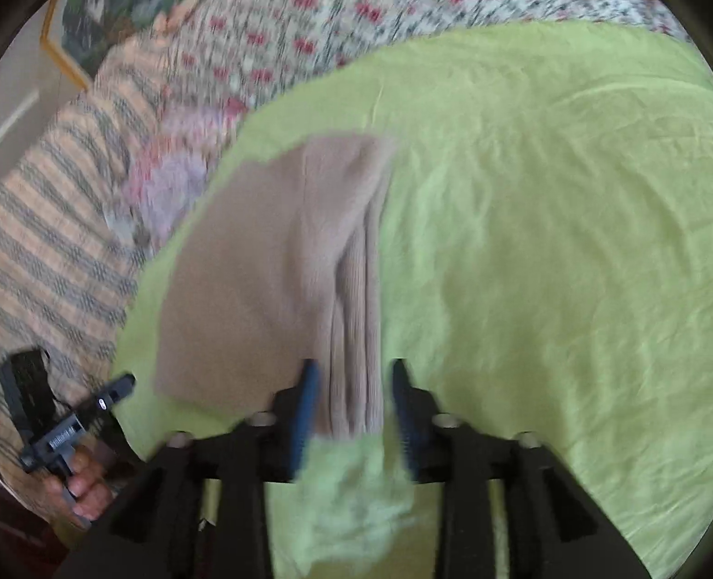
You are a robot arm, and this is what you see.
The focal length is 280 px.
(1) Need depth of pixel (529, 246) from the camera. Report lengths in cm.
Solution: It's about 16.4 centimeters away.
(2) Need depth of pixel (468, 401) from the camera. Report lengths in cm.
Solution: It's about 14.0 centimeters away.
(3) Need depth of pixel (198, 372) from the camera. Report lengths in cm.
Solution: It's about 20.5 centimeters away.
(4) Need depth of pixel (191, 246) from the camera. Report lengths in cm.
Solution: It's about 25.9 centimeters away.
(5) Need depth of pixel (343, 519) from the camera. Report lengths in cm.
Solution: It's about 13.3 centimeters away.
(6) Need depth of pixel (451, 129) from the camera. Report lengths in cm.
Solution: It's about 27.7 centimeters away.
